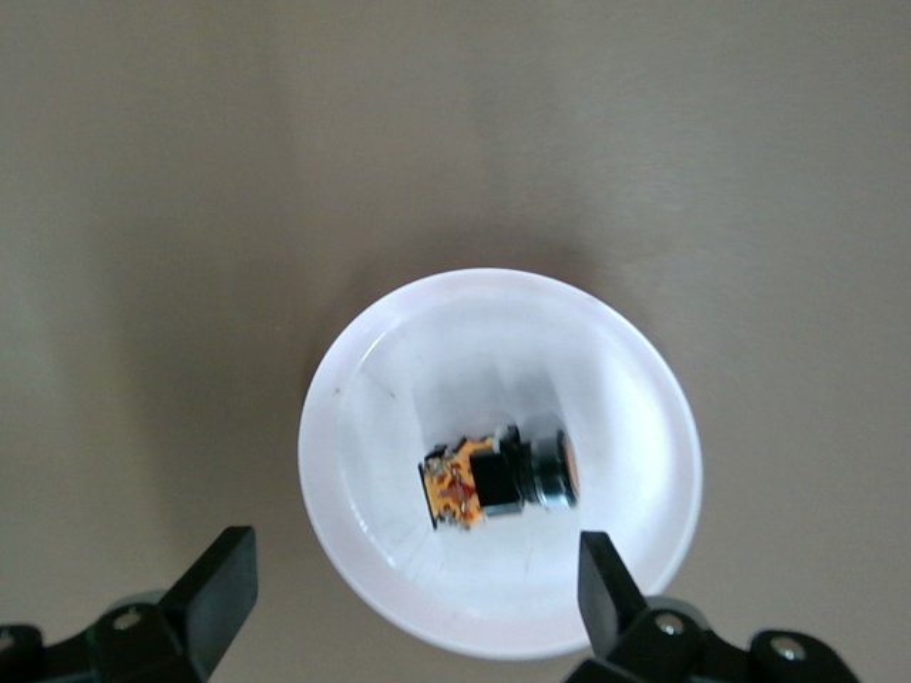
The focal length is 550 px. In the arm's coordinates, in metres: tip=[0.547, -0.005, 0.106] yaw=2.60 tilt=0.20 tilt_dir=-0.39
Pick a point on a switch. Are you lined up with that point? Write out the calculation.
Switch: pixel (500, 480)
Spot straight below the gripper: (469, 451)
Offset right in the picture ≈ 0.014 m
Offset up in the picture ≈ -0.010 m
Picture right, in the arm's axes = (cos(yaw), sin(yaw)) = (cos(2.60), sin(2.60)) = (-0.857, 0.516)
Picture up, in the arm's axes = (-sin(yaw), cos(yaw)) = (-0.516, -0.857)
Move = offset right × picture right + offset up × picture up = 0.014 × (-0.857, 0.516) + (-0.010) × (-0.516, -0.857) = (-0.007, 0.016) m
Target = tip + move = (0.547, -0.005) + (-0.007, 0.016) = (0.540, 0.011) m
Distance to move = √((-0.007)² + 0.016²) = 0.017 m
Lined up (within 0.02 m)? 0.017 < 0.02, so yes
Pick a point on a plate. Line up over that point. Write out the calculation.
Plate: pixel (356, 413)
Spot straight below the gripper: (469, 451)
Offset right in the picture ≈ -0.062 m
Offset up in the picture ≈ 0.008 m
Picture right, in the arm's axes = (cos(yaw), sin(yaw)) = (cos(2.60), sin(2.60)) = (-0.857, 0.516)
Picture up, in the arm's axes = (-sin(yaw), cos(yaw)) = (-0.516, -0.857)
Move = offset right × picture right + offset up × picture up = -0.062 × (-0.857, 0.516) + 0.008 × (-0.516, -0.857) = (0.049, -0.039) m
Target = tip + move = (0.547, -0.005) + (0.049, -0.039) = (0.596, -0.044) m
Distance to move = √(0.049² + (-0.039)²) = 0.063 m
Lined up to begin with (within 0.02 m)? 0.063 ≥ 0.02, so no
